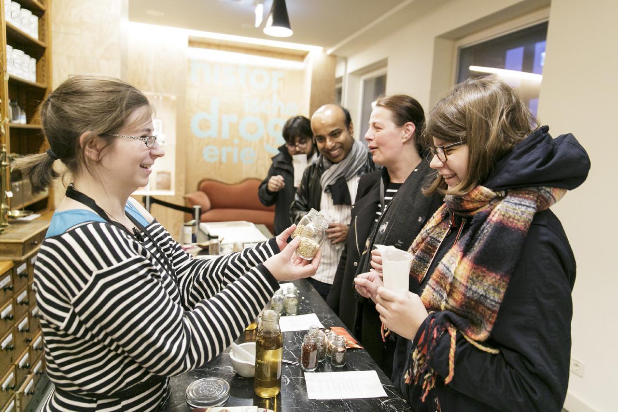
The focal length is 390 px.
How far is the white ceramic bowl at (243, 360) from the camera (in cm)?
123.3
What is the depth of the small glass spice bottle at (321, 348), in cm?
134.9
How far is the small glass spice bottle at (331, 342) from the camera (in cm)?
136.5
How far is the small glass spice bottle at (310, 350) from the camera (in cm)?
129.0
